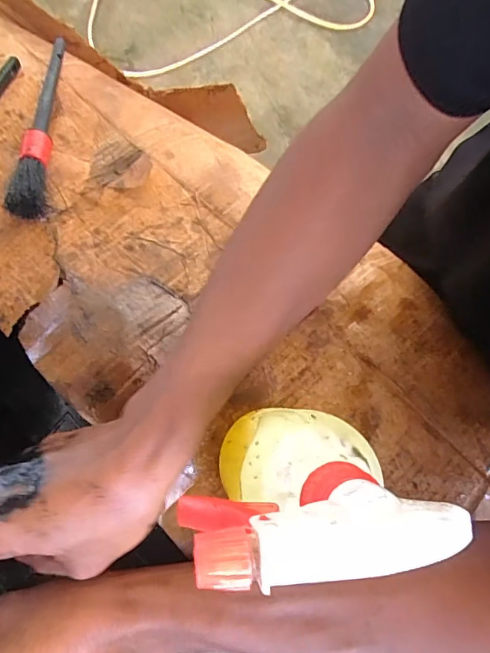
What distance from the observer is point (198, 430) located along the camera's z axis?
26.2 cm

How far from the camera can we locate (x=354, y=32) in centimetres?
184.2

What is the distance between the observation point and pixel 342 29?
1859 mm

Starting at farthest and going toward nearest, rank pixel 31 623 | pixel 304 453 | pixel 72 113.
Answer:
pixel 72 113
pixel 31 623
pixel 304 453

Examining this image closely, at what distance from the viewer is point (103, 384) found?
316 mm

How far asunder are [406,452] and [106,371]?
22.9cm

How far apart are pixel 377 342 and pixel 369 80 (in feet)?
0.60

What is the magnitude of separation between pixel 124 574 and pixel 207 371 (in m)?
0.14

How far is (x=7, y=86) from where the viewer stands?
0.42m

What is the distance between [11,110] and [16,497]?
0.35 m

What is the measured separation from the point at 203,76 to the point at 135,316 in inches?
66.29

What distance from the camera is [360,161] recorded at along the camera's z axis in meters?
0.29

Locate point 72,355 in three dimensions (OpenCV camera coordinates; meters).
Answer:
(-0.126, 0.023, 0.318)

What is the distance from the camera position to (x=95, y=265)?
0.36 metres

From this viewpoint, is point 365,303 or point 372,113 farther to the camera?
point 365,303

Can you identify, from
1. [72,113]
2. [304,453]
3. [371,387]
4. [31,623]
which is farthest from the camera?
[72,113]

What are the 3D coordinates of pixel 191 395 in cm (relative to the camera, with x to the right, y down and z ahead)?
(-3.2, 4.2, 26.2)

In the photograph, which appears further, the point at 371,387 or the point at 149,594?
the point at 371,387

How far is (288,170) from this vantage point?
0.30 m

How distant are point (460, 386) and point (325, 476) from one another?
229 mm

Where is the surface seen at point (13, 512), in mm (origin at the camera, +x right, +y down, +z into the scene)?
(-127, 103, 233)

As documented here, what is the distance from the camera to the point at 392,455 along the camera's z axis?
0.33 meters

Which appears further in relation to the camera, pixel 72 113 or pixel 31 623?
pixel 72 113
